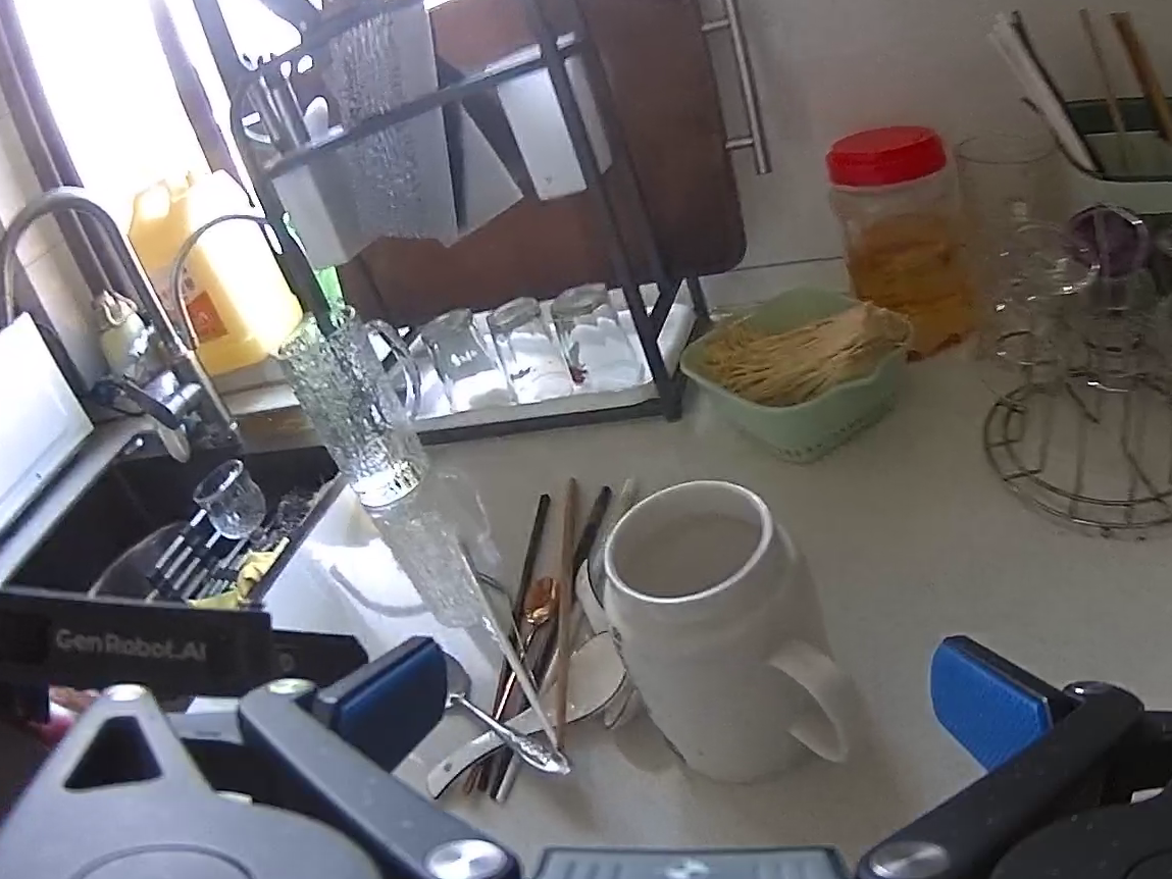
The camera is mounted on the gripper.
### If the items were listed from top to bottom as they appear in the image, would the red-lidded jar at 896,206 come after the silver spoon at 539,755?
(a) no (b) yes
a

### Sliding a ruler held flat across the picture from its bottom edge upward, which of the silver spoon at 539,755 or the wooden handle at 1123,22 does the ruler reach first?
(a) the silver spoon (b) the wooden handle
a

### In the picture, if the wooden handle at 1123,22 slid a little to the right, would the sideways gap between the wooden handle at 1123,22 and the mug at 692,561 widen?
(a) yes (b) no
a

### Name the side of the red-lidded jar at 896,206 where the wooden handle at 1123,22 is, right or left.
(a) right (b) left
a

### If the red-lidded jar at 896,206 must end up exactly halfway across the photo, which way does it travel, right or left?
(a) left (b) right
a

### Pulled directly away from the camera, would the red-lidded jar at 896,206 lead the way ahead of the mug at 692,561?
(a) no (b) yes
b

